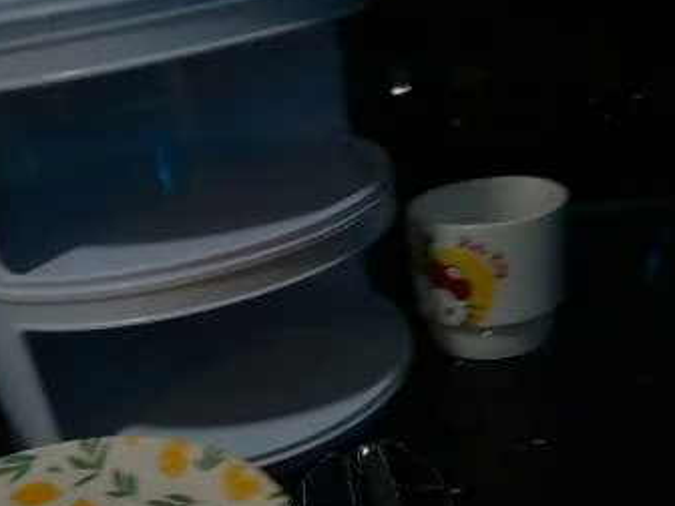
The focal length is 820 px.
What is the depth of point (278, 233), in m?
0.35
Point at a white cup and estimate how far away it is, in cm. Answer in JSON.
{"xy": [489, 231], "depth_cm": 41.3}
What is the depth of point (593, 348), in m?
0.45
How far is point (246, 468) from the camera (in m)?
0.28
